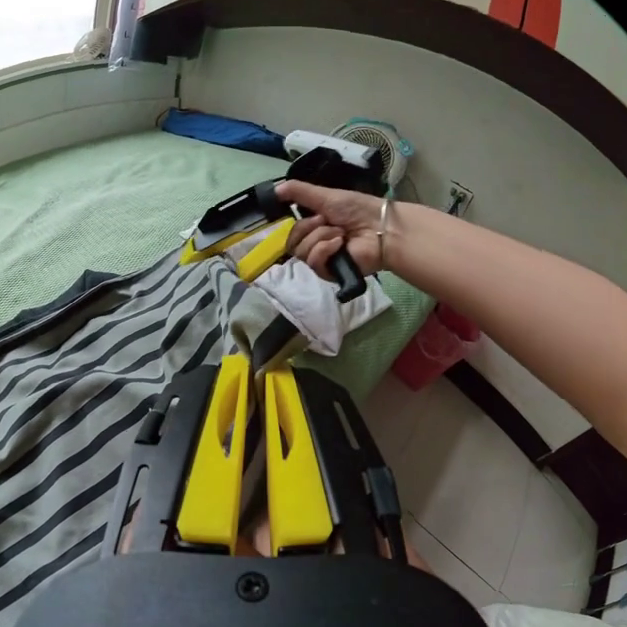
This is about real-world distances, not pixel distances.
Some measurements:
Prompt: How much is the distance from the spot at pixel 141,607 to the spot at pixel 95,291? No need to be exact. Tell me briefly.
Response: Close to 44 centimetres.

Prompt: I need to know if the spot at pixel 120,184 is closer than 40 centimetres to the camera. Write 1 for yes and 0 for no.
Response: 0

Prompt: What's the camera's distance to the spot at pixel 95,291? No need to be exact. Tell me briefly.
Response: Approximately 34 centimetres.

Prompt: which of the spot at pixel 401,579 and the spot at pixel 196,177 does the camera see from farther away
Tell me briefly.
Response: The spot at pixel 196,177 is further away.

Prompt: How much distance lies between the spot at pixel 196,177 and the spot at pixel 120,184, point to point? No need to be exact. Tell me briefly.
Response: About 24 centimetres, straight-line.

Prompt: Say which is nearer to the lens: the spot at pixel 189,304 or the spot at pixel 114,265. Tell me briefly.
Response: The spot at pixel 189,304 is closer to the camera.

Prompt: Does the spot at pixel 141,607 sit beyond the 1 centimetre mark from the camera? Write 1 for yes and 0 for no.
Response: 1

